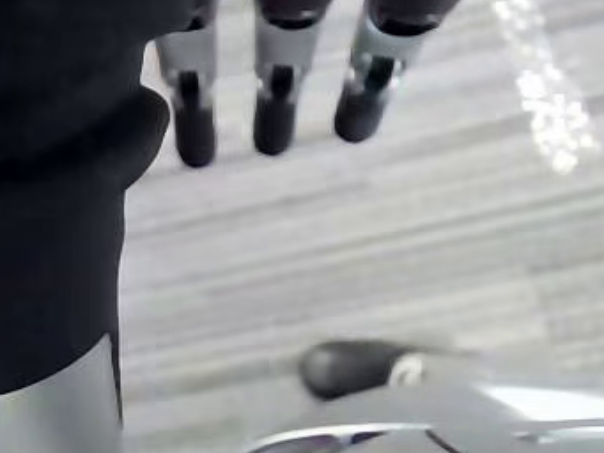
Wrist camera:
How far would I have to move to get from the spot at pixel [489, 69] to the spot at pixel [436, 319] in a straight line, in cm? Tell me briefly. The spot at pixel [489, 69] and the spot at pixel [436, 319] are 28.3 cm apart.
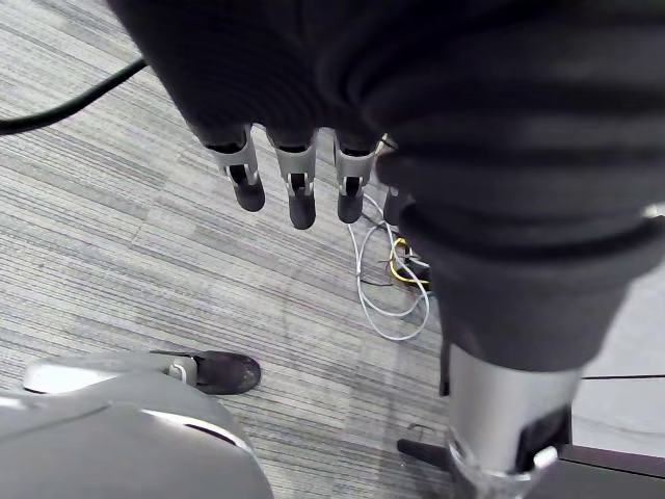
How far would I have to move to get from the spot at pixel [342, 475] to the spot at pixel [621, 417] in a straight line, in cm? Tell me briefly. The spot at pixel [342, 475] and the spot at pixel [621, 417] are 60.2 cm apart.
